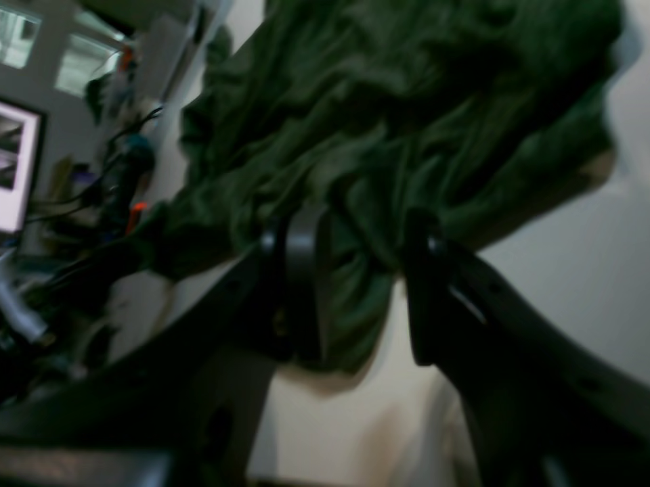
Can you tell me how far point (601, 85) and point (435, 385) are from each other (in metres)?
0.136

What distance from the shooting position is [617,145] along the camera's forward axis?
12.0 centimetres

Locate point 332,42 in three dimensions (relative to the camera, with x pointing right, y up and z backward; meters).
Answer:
(0.007, 0.150, -0.278)

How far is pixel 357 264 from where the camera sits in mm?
196

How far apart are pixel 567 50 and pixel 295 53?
23.8cm

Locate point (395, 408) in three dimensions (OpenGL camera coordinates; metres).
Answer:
(0.034, -0.078, -0.173)

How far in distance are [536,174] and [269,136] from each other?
0.243 meters

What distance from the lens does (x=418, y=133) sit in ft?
0.628

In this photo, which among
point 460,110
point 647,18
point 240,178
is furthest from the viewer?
point 240,178

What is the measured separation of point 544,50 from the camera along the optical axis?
0.434 feet

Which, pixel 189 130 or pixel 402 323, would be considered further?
pixel 189 130

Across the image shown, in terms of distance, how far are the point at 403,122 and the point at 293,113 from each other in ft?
0.432

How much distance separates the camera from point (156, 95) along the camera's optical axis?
32.71 inches

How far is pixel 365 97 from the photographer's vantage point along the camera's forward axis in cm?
21.9

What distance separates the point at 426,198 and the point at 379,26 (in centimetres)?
13.3

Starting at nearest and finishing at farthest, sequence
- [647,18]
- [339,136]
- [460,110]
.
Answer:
[647,18] → [460,110] → [339,136]

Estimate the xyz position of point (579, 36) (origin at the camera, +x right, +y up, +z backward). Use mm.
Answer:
(93, 75, -125)

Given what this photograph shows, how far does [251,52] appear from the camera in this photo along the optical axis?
1.192 ft

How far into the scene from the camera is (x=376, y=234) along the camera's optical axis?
0.186 m

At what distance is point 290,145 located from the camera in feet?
0.936

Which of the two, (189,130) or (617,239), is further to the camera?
(189,130)

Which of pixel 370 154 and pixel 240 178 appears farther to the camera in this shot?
pixel 240 178

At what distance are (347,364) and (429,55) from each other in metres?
0.164
